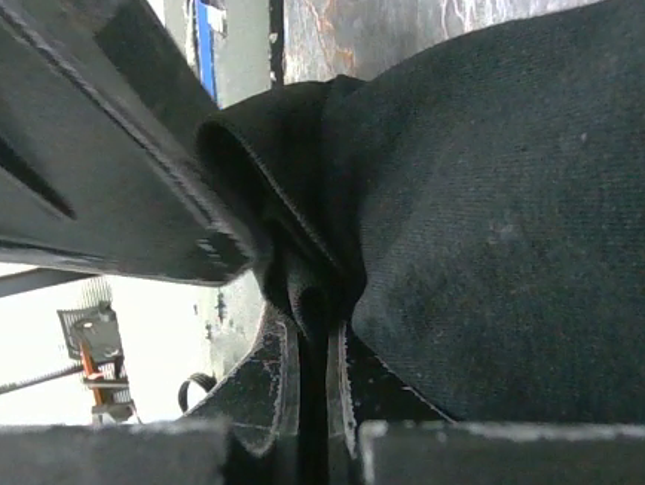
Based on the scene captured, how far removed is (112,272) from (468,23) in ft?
0.27

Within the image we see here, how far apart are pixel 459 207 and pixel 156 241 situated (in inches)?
2.21

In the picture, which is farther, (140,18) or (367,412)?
(140,18)

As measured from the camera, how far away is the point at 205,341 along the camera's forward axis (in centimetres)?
32.8

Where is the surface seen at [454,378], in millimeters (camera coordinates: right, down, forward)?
(24, 25, 108)

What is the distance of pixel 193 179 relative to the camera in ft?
0.34

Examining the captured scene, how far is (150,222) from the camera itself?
0.355 ft

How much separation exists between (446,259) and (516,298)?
0.046 ft

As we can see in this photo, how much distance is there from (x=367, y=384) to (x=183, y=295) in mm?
290

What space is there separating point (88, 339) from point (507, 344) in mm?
4199

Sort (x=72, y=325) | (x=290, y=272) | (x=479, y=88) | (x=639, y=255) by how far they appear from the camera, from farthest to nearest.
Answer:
(x=72, y=325), (x=290, y=272), (x=479, y=88), (x=639, y=255)

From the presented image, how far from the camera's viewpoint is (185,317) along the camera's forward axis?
1.240 feet

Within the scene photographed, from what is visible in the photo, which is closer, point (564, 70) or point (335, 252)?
point (564, 70)

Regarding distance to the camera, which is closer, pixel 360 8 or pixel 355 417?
pixel 355 417

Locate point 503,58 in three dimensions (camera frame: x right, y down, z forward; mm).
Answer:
(29, -30, 94)

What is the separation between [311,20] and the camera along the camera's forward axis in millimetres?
156

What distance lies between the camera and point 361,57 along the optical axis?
137 millimetres

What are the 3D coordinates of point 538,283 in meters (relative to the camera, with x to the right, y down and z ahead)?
(0.034, 0.006, 0.091)

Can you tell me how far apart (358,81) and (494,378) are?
0.07 metres

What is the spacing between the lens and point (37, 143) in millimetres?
99

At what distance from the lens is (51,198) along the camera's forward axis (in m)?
0.10

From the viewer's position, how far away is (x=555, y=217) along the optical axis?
85 mm

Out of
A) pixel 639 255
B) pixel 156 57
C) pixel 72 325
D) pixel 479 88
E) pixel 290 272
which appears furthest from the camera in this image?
pixel 72 325
